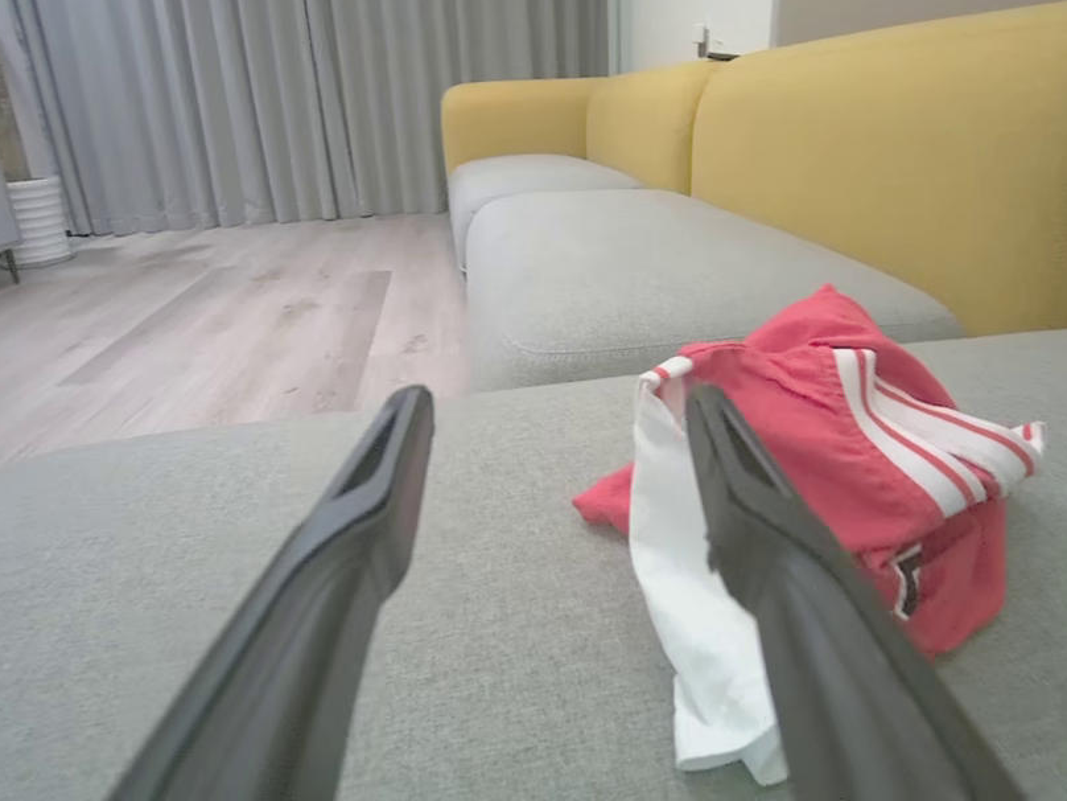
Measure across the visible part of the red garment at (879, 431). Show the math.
True size ≈ 13.3 cm
Endpoints: (773, 320), (1003, 561)
Apparent size = sqrt((1003 - 773)^2 + (561 - 320)^2) = 333 px
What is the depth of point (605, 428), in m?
0.403
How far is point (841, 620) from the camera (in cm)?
6.5
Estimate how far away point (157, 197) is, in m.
3.412
